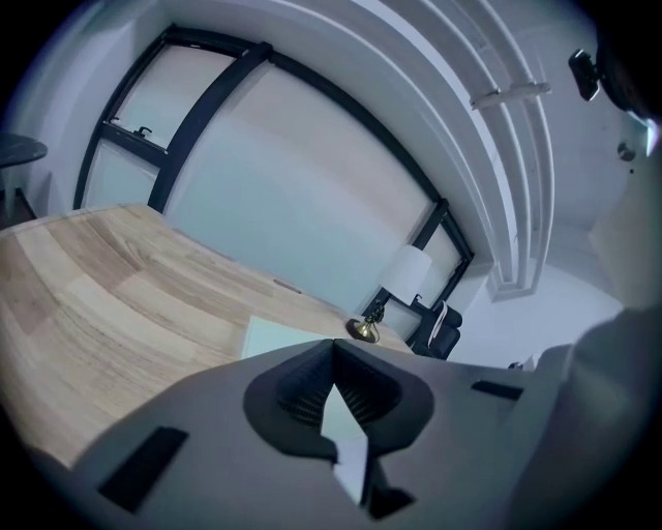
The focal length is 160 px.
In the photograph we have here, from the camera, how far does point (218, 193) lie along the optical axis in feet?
2.193

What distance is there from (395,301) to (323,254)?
2.576 feet

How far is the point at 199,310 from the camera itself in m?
0.233

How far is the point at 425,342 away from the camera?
1145 millimetres

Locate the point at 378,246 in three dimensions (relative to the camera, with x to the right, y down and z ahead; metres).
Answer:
(0.327, -0.125, 1.055)

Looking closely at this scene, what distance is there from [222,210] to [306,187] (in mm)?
466

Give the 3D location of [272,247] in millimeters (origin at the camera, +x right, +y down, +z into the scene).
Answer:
(-329, -96, 848)

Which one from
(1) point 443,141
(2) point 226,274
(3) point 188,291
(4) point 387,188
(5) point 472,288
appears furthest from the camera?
(5) point 472,288

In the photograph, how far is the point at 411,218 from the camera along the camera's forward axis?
106.1 cm

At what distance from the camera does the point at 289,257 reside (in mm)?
894

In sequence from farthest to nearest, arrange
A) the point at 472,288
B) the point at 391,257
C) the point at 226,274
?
the point at 472,288
the point at 391,257
the point at 226,274

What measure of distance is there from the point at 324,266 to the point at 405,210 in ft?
2.314

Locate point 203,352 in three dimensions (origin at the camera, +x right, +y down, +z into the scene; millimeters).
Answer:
(-191, 131, 177)

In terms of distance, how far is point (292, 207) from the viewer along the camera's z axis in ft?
2.646

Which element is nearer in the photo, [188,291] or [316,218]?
[188,291]

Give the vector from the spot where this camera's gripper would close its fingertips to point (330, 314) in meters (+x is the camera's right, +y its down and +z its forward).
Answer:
(-0.010, 0.132, 0.460)

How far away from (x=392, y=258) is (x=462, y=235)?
0.824m

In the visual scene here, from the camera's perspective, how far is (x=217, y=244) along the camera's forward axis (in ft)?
2.465

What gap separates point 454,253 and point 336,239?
1.254 metres

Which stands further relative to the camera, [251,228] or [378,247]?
[378,247]

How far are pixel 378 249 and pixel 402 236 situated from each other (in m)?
0.235

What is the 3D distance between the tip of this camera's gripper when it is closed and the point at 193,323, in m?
0.260

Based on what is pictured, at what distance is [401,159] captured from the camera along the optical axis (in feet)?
2.821

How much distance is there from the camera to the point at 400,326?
1.434 m

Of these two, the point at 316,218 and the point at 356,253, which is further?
the point at 356,253

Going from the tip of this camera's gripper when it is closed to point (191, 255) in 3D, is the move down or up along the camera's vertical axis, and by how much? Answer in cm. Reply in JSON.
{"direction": "up", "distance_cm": 8.0}

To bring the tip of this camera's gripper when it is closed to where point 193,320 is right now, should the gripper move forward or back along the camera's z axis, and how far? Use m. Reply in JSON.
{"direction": "forward", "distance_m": 0.098}
